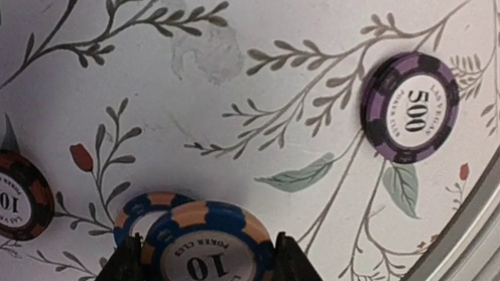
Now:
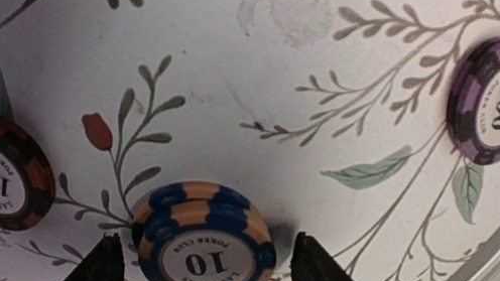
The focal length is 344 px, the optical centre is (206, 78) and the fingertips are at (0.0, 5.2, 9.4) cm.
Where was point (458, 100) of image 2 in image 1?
[366, 111]
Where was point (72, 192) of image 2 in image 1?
[67, 206]
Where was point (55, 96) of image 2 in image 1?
[49, 133]
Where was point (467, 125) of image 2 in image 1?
[377, 131]
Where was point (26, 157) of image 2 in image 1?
[30, 180]
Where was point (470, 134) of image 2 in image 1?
[383, 138]
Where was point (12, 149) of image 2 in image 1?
[20, 174]
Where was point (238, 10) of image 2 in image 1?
[171, 61]
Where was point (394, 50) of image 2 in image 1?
[301, 77]
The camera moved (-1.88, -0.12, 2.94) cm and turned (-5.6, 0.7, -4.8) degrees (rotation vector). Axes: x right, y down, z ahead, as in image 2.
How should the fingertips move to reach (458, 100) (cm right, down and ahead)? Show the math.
Match in image 1: (366, 111)
Lens distortion: too large to triangulate
Estimated depth ≈ 7.9 cm
Right of the camera ≈ 7.1 cm
Down from the camera ≈ 0.6 cm
Offset = (right, down, depth) − fingertips = (7.1, 0.6, 7.9) − (0.0, 5.2, 9.4) = (7.1, -4.6, -1.5) cm
Between the fingers? no
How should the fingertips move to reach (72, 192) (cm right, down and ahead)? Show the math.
Match in image 1: (67, 206)
Lens distortion: too large to triangulate
Estimated depth ≈ 9.5 cm
Right of the camera ≈ -4.1 cm
Down from the camera ≈ 3.4 cm
Offset = (right, down, depth) − fingertips = (-4.1, 3.4, 9.5) − (0.0, 5.2, 9.4) = (-4.1, -1.8, 0.1) cm
Between the fingers? maybe
